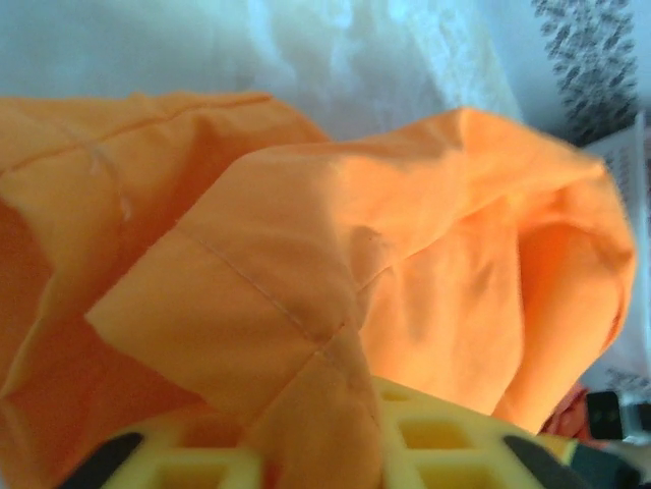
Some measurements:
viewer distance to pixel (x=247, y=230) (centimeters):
8
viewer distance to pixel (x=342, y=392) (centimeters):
6
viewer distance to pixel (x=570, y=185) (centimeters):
20
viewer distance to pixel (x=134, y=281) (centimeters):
8
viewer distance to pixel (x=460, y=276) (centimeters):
17
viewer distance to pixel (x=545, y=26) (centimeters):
39
